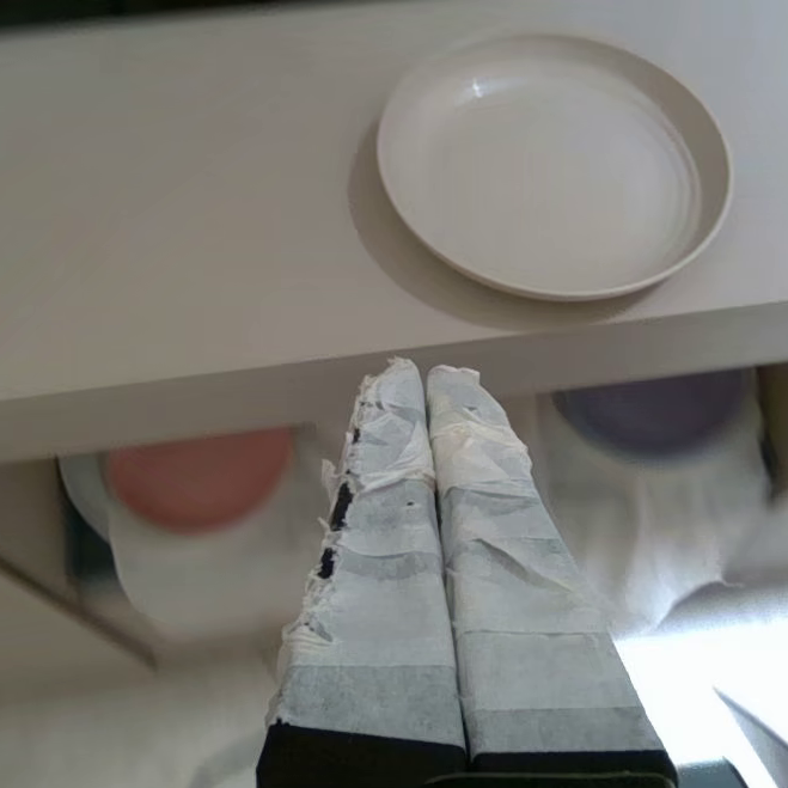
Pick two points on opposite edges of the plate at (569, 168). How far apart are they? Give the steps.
True size ~ 20.2 cm
Endpoints: (379, 168), (730, 168)
Size in the image = 730 - 379 = 351 px
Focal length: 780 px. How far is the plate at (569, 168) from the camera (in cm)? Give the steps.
Depth = focal length * true size / size in the image = 780 * 20.2 / 351 = 44.9 cm
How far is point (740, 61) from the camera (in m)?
0.51
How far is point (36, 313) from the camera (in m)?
0.43
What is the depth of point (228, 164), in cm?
46.9
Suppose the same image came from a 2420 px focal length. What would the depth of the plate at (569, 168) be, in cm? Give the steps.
Depth = focal length * true size / size in the image = 2420 * 20.2 / 351 = 139.3 cm
